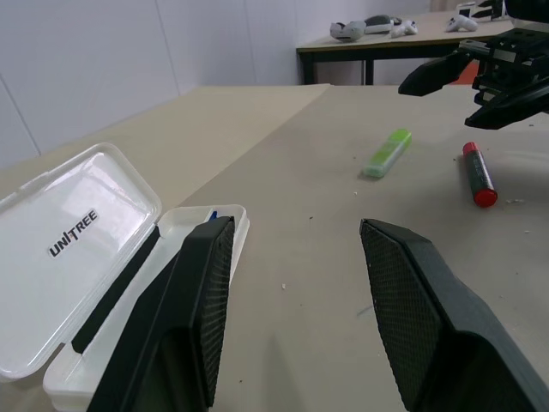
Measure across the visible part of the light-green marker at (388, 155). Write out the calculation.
True span ≈ 2.8 cm
Endpoints: (379, 147), (396, 161)
Span in pixels = √((396 - 379)² + (161 - 147)²) = 22 px
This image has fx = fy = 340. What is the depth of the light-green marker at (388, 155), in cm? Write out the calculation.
Distance from the camera = focal length · true span / span in pixels = 340 · 2.8 / 22 = 43.3 cm
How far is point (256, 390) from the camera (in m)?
0.184
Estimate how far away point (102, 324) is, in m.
0.237
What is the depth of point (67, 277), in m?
0.234
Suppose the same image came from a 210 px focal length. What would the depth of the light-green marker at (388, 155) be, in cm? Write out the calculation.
Distance from the camera = focal length · true span / span in pixels = 210 · 2.8 / 22 = 26.7 cm
